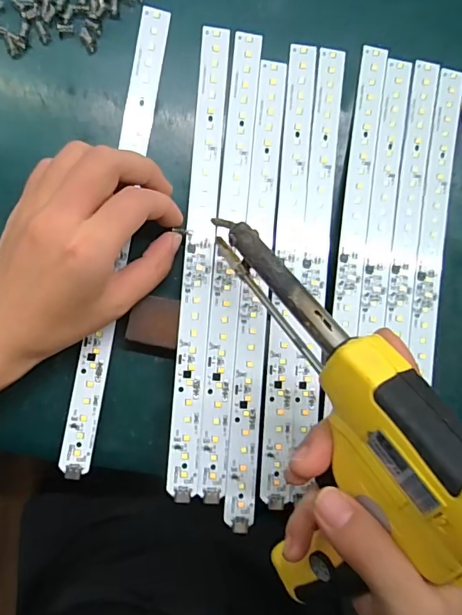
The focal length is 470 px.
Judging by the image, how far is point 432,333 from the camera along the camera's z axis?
300 millimetres

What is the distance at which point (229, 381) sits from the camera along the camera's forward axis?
27.6 cm

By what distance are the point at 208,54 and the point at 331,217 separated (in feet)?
0.422

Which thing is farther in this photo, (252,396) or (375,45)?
(375,45)

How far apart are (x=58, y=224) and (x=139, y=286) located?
0.056 meters

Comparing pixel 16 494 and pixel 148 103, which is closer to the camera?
pixel 148 103

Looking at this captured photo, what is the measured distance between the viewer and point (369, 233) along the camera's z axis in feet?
0.991

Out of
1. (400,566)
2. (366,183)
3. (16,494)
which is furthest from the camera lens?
(16,494)

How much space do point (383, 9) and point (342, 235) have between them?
15.6cm

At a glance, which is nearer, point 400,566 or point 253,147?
point 400,566

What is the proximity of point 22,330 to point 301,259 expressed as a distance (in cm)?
16.5

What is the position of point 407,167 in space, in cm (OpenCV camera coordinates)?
(11.8, -9.3, 31.0)

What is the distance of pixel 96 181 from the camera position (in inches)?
9.14

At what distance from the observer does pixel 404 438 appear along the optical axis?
0.168m

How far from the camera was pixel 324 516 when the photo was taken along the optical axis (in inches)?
7.32

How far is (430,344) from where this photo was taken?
30.0 cm

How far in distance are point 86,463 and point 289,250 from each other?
6.95 inches

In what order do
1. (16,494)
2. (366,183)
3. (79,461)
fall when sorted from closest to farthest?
1. (79,461)
2. (366,183)
3. (16,494)

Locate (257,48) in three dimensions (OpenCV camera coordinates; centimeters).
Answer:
(1.7, -16.6, 29.9)

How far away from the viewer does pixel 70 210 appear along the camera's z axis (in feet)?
0.744

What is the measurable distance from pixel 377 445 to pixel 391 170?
0.199 metres

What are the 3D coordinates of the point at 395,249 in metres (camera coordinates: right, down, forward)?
(0.107, -0.038, 0.303)

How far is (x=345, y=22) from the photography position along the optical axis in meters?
0.306
